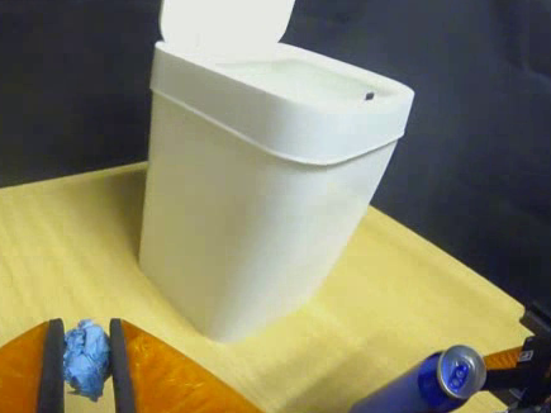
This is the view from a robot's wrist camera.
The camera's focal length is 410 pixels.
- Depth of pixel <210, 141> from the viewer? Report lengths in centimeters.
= 28.2
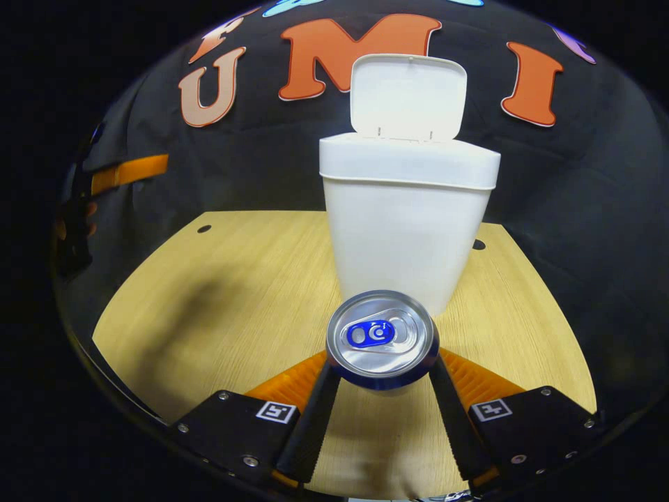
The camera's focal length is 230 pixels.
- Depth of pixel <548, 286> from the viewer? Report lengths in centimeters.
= 44.8
